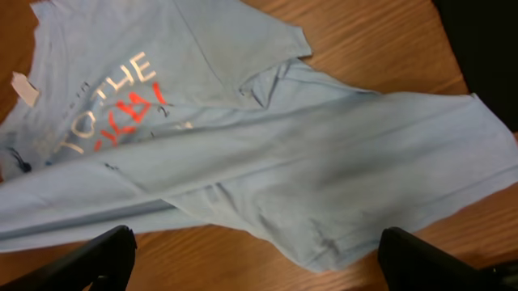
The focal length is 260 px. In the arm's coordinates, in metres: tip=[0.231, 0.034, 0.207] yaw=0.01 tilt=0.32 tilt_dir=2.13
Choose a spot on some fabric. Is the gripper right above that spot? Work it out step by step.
Fabric: pixel (308, 161)
Going straight down, the gripper lands at: (289, 146)
Gap right in the picture ≈ 0.022 m
Gap up in the picture ≈ -0.017 m
Picture right, in the arm's axes = (cos(yaw), sin(yaw)) = (cos(0.01), sin(0.01)) = (1.000, 0.010)
Picture up, in the arm's axes = (-sin(yaw), cos(yaw)) = (-0.010, 1.000)
Move = gap right × picture right + gap up × picture up = 0.022 × (1.000, 0.010) + (-0.017) × (-0.010, 1.000) = (0.022, -0.017) m
New position = tip + move = (0.231, 0.034) + (0.022, -0.017) = (0.253, 0.017) m
Length of the move = √(0.022² + (-0.017)²) = 0.028 m
Lined up (within 0.02 m)? 0.028 ≥ 0.02, so no
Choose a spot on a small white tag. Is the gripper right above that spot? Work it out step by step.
Small white tag: pixel (26, 91)
Going straight down, the gripper lands at: (289, 146)
Gap right in the picture ≈ -0.372 m
Gap up in the picture ≈ 0.065 m
Picture right, in the arm's axes = (cos(yaw), sin(yaw)) = (cos(0.01), sin(0.01)) = (1.000, 0.010)
Picture up, in the arm's axes = (-sin(yaw), cos(yaw)) = (-0.010, 1.000)
Move = gap right × picture right + gap up × picture up = -0.372 × (1.000, 0.010) + 0.065 × (-0.010, 1.000) = (-0.373, 0.061) m
New position = tip + move = (0.231, 0.034) + (-0.373, 0.061) = (-0.142, 0.095) m
Length of the move = √((-0.373)² + 0.061²) = 0.378 m
Lined up (within 0.02 m)? 0.378 ≥ 0.02, so no
